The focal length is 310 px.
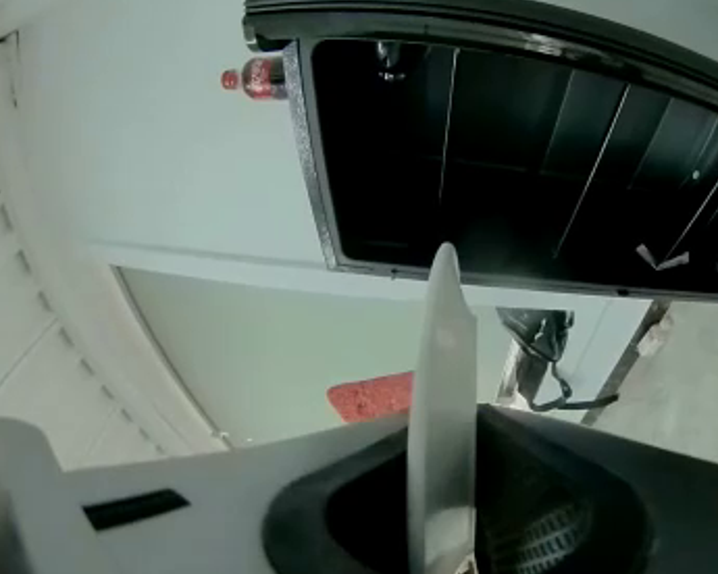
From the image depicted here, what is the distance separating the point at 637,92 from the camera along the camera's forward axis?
14.72 inches

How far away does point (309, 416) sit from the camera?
2110 mm

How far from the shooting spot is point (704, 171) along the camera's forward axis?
397 millimetres

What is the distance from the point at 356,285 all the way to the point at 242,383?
1.36m

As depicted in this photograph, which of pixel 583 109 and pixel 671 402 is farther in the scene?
pixel 671 402

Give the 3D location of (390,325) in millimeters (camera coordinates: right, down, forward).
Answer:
(125, 161, 1330)

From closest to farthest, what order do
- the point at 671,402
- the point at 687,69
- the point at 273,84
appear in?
the point at 687,69
the point at 273,84
the point at 671,402

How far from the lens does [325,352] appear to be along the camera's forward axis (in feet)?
5.12

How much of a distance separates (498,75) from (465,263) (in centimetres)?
36.7

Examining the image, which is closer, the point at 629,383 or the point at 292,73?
the point at 292,73

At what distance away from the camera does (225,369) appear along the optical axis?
77.57 inches

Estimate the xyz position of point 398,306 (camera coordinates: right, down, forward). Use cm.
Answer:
(15.1, 7.9, 125.0)

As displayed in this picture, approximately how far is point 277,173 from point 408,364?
1014mm

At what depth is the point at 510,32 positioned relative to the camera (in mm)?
175

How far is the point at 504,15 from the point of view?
6.52 inches

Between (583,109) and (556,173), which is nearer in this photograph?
(583,109)

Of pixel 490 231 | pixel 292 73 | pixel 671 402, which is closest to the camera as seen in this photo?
pixel 292 73

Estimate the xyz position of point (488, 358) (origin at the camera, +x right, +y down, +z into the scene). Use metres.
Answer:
(0.583, 0.351, 1.379)

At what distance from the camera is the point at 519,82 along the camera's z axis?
0.46 metres

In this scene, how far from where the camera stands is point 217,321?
1.65 m

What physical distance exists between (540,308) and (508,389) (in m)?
0.73

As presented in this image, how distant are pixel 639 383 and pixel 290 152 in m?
1.52

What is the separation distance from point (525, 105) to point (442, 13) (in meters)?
0.43
